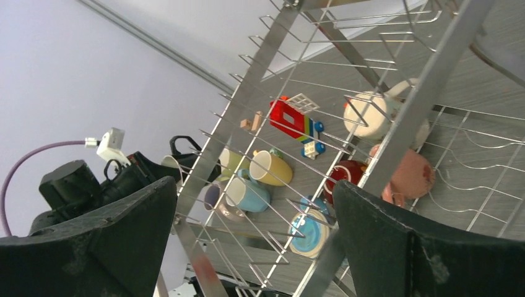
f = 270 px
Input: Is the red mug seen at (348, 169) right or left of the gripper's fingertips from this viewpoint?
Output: right
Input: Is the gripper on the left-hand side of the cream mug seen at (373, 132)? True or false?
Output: true
